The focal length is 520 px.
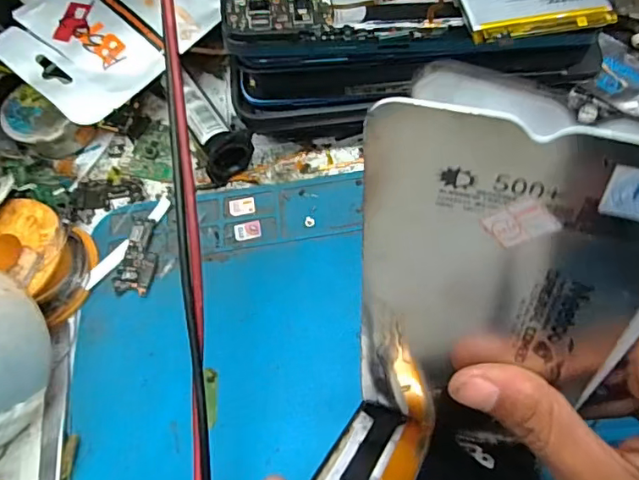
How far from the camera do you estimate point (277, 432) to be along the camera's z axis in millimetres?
230

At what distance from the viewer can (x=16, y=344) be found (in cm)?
21.7

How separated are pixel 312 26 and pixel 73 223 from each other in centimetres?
15.8

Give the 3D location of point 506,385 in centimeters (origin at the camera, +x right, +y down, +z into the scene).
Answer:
(5.5, 4.2, 14.6)

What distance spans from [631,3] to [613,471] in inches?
10.85

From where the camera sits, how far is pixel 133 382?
245 mm

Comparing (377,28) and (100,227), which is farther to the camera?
(100,227)

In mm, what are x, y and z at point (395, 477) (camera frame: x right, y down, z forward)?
(27, 78, 172)

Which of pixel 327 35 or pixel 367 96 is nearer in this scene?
pixel 327 35

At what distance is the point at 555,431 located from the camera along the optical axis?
0.141 meters

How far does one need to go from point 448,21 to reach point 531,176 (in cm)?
12.8

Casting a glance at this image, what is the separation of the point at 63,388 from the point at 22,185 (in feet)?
0.361

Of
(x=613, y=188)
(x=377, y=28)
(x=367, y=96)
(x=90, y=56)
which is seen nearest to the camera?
(x=613, y=188)

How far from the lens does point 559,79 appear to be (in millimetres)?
232

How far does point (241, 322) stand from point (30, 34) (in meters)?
0.177

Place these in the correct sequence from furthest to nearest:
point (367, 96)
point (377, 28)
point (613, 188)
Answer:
point (367, 96)
point (377, 28)
point (613, 188)

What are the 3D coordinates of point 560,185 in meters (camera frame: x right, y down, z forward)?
(0.050, -0.011, 0.100)

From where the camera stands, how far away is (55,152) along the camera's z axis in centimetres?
29.5

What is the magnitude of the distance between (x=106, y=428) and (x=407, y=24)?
0.687 feet

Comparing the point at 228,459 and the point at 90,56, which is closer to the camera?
the point at 228,459

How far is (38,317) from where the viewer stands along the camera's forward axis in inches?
9.14

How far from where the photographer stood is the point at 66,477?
0.757 feet

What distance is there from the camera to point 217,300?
25.6cm
